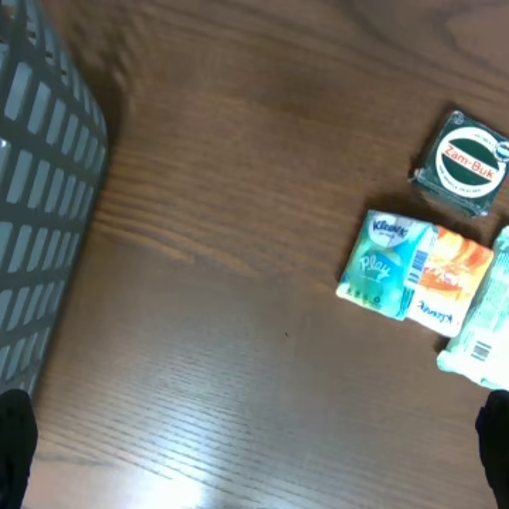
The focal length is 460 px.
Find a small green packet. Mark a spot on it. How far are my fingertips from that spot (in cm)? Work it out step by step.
Where the fingertips would meet: at (247, 417), depth ≈ 9.5 cm
Small green packet: at (470, 157), depth ≈ 36.0 cm
Forward = object depth − fingertip depth = 36.0 − 9.5 = 26.5 cm
Right of the fingertips ≈ 17.2 cm
Down from the fingertips ≈ -11.0 cm
Total distance = √(forward² + right² + down²) = √(26.5² + 17.2² + (-11.0)²) = 33.5 cm
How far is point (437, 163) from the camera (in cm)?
35.9
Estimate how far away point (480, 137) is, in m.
0.360
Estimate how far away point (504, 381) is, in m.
0.349
